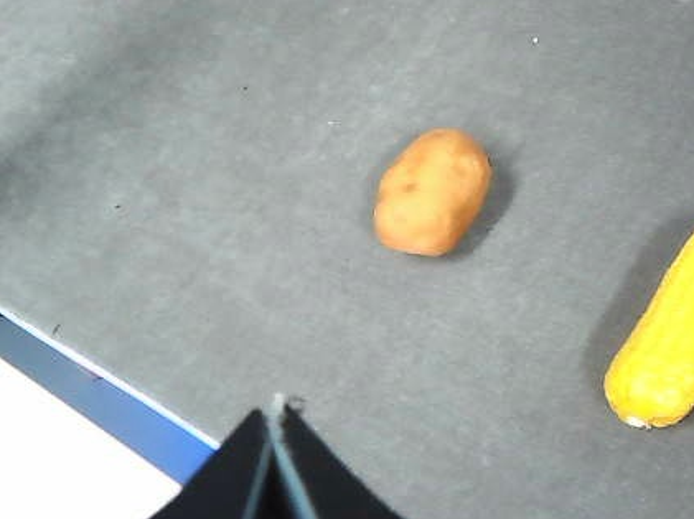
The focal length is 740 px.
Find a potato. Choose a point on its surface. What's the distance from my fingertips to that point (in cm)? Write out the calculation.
Where the fingertips would meet: at (274, 425), depth ≈ 13.4 cm
Potato: at (436, 185), depth ≈ 44.5 cm
Ahead = object depth − fingertip depth = 44.5 − 13.4 = 31.1 cm
Right of the fingertips ≈ 9.7 cm
Down from the fingertips ≈ -8.4 cm
Distance = √(ahead² + right² + down²) = √(31.1² + 9.7² + (-8.4)²) = 33.6 cm
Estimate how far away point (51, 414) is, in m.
0.508
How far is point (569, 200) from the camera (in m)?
0.474
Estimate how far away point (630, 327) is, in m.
0.425
